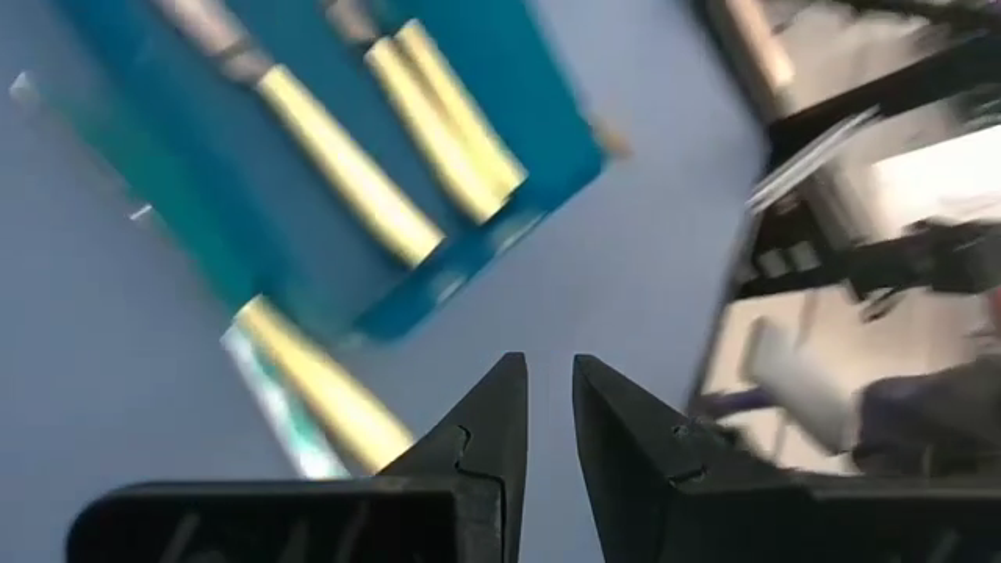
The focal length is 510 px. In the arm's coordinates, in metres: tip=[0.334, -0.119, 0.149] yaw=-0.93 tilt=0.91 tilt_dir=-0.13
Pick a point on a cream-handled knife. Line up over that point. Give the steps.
Cream-handled knife: at (387, 211)
Going straight down, the gripper lands at: (306, 394)
Error right in the image ≈ 0.026 m
Error up in the image ≈ 0.085 m
Image right, in the arm's axes = (cos(yaw), sin(yaw)) = (cos(-0.93), sin(-0.93)) = (0.598, -0.802)
Image up, in the arm's axes = (-sin(yaw), cos(yaw)) = (0.802, 0.598)
Move = error right * image right + error up * image up = 0.026 * (0.598, -0.802) + 0.085 * (0.802, 0.598) = (0.084, 0.030) m
New position = tip + move = (0.334, -0.119) + (0.084, 0.030) = (0.418, -0.089) m
Distance to move = sqrt(0.084^2 + 0.030^2) = 0.089 m
Lined up before the move (within 0.02 m)? 0.089 >= 0.02, so no
